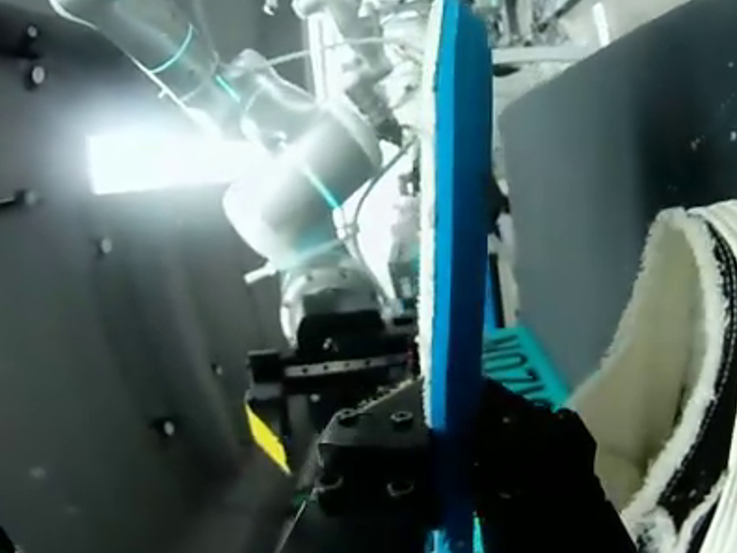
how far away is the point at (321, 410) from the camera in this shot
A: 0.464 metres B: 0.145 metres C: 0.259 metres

C

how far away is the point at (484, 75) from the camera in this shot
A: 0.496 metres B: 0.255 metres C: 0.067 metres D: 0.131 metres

C

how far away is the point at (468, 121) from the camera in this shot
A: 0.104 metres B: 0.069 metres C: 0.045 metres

B

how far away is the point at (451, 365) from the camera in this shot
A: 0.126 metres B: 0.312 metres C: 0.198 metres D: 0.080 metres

D

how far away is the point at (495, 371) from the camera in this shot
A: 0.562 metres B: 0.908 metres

A

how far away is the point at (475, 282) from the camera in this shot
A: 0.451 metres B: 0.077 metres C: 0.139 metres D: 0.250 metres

B

